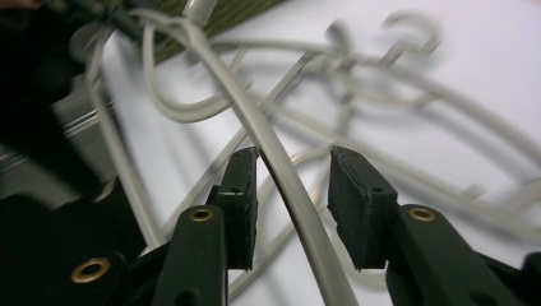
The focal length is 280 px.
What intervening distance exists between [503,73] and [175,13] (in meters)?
0.38

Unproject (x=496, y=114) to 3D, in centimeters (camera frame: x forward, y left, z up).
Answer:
(25.6, -21.1, 3.6)

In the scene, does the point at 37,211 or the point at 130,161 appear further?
the point at 37,211

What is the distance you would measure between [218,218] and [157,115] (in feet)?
0.97

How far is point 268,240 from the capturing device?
23.1 cm

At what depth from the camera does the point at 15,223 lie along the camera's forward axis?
325 mm

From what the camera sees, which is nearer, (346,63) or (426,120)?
(426,120)

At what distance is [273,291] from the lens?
210 mm

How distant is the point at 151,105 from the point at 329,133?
221 millimetres

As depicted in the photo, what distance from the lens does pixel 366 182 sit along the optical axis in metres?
0.08

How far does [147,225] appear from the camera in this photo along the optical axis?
25.5 centimetres

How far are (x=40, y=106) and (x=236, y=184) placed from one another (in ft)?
1.44

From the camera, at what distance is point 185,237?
2.47 inches

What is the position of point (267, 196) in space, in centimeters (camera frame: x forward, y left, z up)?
(25.1, 0.2, -4.0)

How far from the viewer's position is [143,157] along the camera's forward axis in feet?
0.99

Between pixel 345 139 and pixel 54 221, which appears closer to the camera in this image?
pixel 345 139

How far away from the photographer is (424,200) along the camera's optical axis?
0.23 metres
